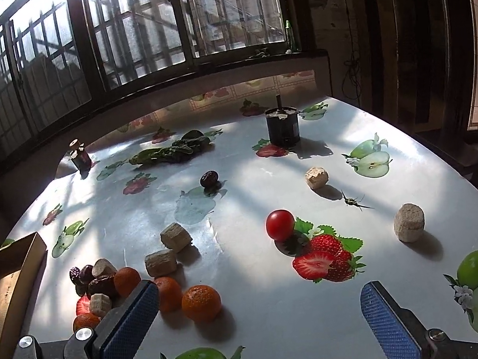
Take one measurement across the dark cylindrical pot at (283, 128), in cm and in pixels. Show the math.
Actual span ~ 5.7 cm
Edges: (266, 122), (298, 120)
Span in the image = sqrt((298 - 266)**2 + (122 - 120)**2) = 32 px
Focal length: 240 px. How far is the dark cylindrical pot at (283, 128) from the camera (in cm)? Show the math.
Depth = focal length * actual span / span in the image = 240 * 5.7 / 32 = 42.8 cm
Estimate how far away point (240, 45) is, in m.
1.17
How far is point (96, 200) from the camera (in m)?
0.41
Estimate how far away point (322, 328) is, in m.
0.17
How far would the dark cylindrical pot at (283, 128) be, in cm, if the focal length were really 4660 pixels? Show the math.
Depth = focal length * actual span / span in the image = 4660 * 5.7 / 32 = 830.1 cm
